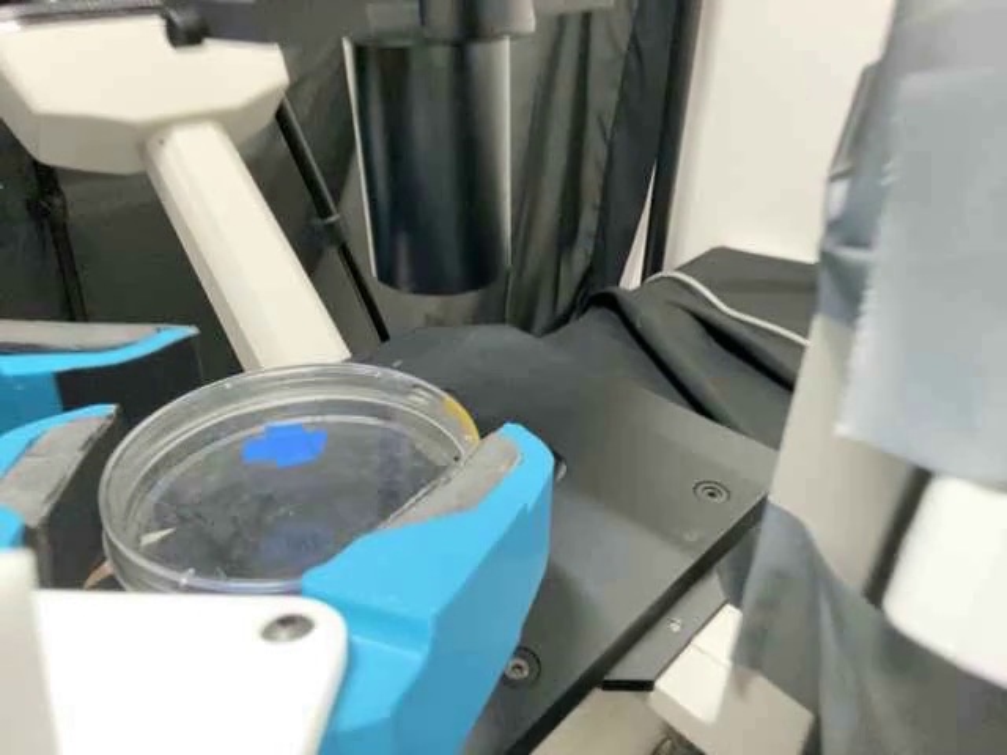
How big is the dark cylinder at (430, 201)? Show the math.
Physical size ~ 6.8 cm
Endpoints: (427, 43), (433, 293)
Apparent size = sqrt((433 - 427)**2 + (293 - 43)**2) = 250 px
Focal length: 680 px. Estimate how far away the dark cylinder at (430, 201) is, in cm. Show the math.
Depth = focal length * physical size / apparent size = 680 * 6.8 / 250 = 18.5 cm
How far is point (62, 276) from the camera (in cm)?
71.8
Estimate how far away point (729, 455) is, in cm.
26.2
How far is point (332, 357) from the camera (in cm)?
33.3
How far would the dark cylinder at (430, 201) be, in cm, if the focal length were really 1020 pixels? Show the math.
Depth = focal length * physical size / apparent size = 1020 * 6.8 / 250 = 27.7 cm
